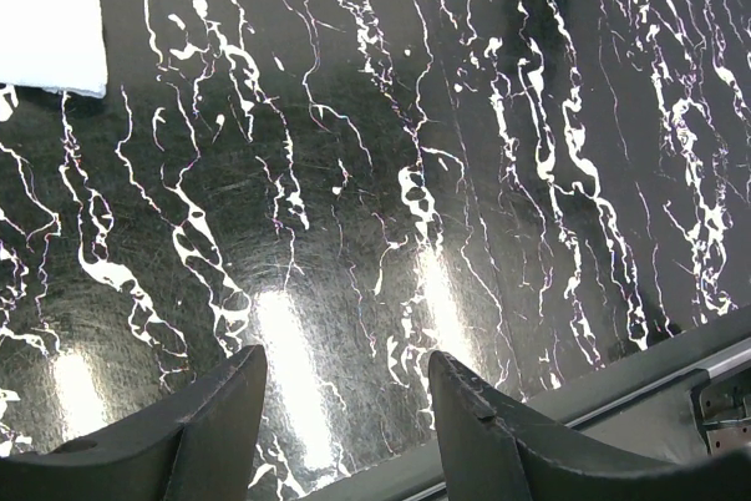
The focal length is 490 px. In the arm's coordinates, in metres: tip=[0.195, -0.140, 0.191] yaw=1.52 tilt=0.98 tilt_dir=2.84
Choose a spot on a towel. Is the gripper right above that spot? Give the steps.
Towel: pixel (24, 39)
Where the gripper would land: (254, 344)
Error right in the image ≈ -0.137 m
Error up in the image ≈ 0.170 m
Image right, in the arm's axes = (cos(yaw), sin(yaw)) = (cos(1.52), sin(1.52)) = (0.051, 0.999)
Image up, in the arm's axes = (-sin(yaw), cos(yaw)) = (-0.999, 0.051)
Move = error right × image right + error up × image up = -0.137 × (0.051, 0.999) + 0.170 × (-0.999, 0.051) = (-0.177, -0.128) m
Target = tip + move = (0.195, -0.140) + (-0.177, -0.128) = (0.018, -0.268) m
Length of the move = √((-0.177)² + (-0.128)²) = 0.218 m
Lined up (within 0.02 m)? 0.218 ≥ 0.02, so no
